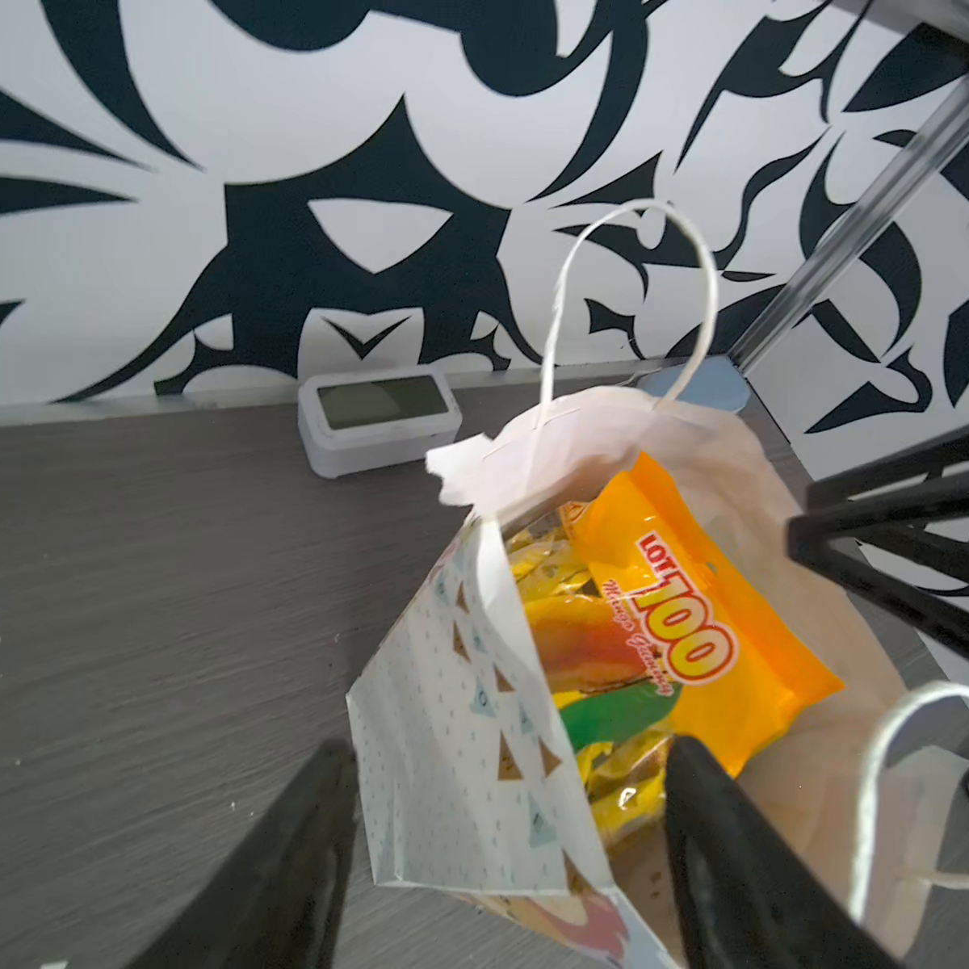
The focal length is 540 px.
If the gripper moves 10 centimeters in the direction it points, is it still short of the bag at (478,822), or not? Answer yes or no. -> no
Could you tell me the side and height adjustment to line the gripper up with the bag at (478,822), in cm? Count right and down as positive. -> -0.8, 12.5
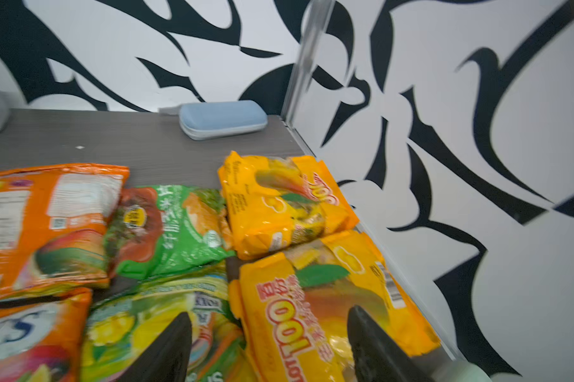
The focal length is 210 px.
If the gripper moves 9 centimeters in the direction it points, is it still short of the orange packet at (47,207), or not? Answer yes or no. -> yes
